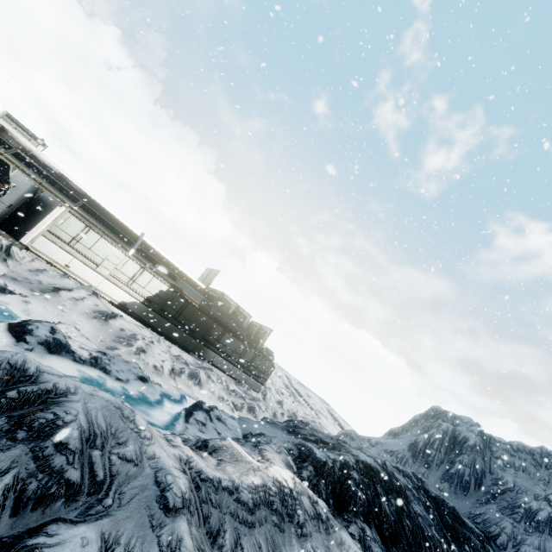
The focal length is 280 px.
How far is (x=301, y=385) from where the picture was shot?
55500 mm

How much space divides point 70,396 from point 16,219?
15.4 m

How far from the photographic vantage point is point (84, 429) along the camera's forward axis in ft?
10.2

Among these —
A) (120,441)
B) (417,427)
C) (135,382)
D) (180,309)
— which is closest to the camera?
(120,441)

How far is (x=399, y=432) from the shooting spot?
32250 mm

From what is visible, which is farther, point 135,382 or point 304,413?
point 304,413

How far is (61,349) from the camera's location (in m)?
8.09

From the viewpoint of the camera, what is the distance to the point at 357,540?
27.8 ft

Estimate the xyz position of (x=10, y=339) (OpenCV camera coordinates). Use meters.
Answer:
(-6.78, 1.62, 7.05)

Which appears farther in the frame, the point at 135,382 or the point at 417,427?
the point at 417,427

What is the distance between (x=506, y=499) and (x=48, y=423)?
102 feet

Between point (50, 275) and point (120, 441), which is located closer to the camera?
point (120, 441)

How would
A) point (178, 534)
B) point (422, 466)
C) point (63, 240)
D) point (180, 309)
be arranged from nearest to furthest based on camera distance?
1. point (178, 534)
2. point (63, 240)
3. point (180, 309)
4. point (422, 466)

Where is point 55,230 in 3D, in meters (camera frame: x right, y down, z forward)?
(-11.69, -2.40, 14.64)

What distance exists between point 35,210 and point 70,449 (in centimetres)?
1625

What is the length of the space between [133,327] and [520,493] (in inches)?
1268

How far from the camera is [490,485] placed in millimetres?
23484

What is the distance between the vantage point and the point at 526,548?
57.2 feet

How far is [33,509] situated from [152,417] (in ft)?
25.0

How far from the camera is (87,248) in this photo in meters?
15.5

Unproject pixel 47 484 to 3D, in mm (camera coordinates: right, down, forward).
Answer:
(-2087, 1899, 2516)

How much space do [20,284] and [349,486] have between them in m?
14.8

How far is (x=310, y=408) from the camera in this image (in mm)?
40500
